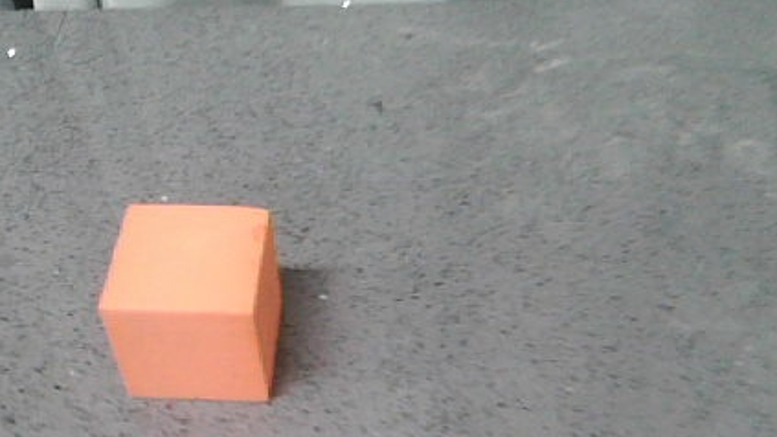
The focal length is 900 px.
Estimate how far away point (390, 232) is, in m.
0.451
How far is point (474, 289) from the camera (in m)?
0.424
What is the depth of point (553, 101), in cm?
51.3
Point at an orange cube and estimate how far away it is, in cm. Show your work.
Pixel: (191, 287)
Endpoints: (187, 396), (192, 206)
Span in pixels = √((192 - 187)² + (396 - 206)²) = 190 px
True span ≈ 8.1 cm
Distance = focal length × true span / span in pixels = 900 × 8.1 / 190 = 38.4 cm
